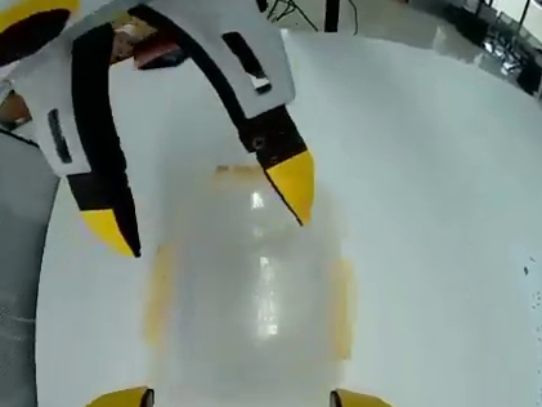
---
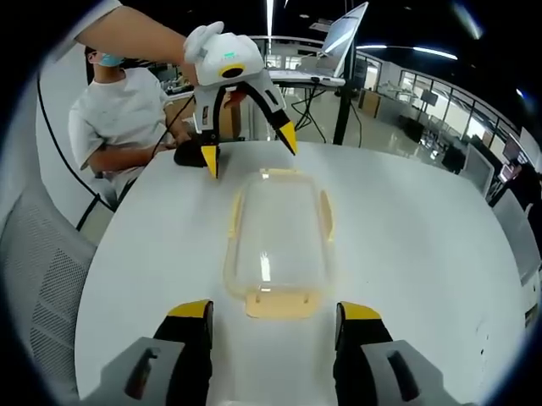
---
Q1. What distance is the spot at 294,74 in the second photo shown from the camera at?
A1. ~30 centimetres.

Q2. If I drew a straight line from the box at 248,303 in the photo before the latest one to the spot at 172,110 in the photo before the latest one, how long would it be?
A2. ~27 centimetres.

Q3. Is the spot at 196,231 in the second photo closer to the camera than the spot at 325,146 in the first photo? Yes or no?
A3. Yes.

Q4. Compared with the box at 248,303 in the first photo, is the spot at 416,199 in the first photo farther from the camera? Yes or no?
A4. Yes.

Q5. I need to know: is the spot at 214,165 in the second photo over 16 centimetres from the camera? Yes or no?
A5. Yes.

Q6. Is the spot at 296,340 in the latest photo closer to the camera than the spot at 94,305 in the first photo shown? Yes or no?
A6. Yes.

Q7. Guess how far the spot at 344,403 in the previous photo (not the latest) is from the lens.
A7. ~8 centimetres.

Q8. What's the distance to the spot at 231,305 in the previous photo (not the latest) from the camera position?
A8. ~20 centimetres.

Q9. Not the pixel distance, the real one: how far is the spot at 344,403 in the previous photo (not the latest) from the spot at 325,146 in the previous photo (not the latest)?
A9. ~25 centimetres.

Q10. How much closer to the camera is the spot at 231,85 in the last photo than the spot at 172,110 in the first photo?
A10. 15 centimetres.

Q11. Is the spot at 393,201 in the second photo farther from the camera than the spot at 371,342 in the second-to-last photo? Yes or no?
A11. Yes.

